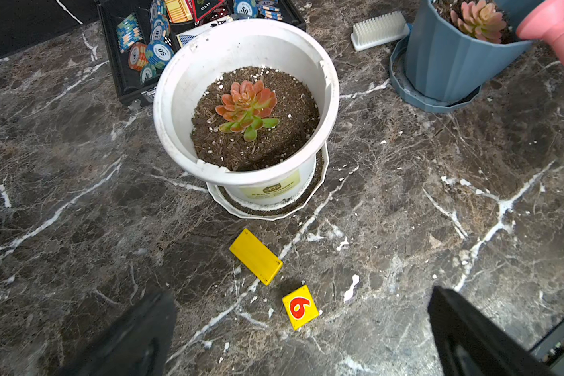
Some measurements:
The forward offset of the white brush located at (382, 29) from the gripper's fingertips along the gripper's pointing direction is 38 cm.
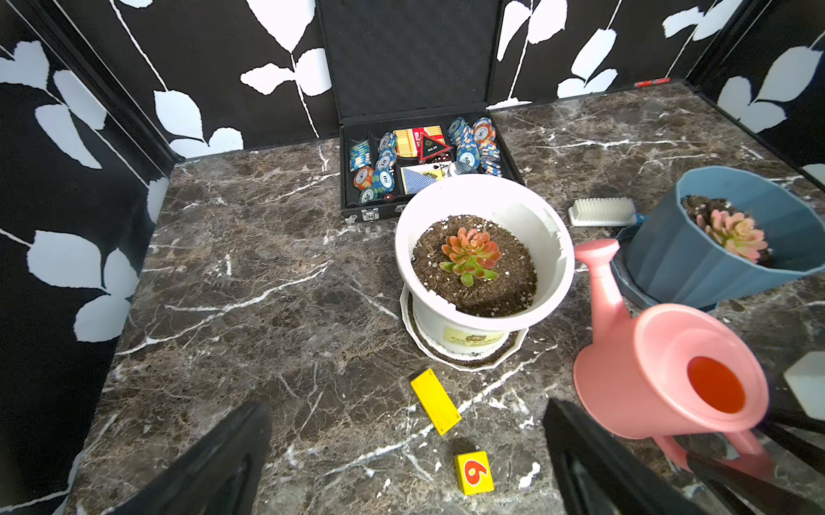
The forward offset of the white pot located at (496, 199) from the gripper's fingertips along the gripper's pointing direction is 25 cm.
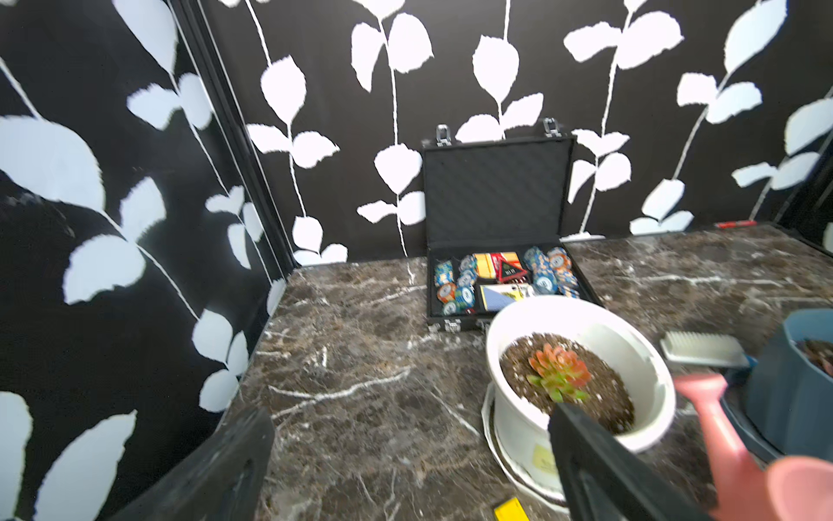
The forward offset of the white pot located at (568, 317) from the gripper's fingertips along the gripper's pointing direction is 22 cm.
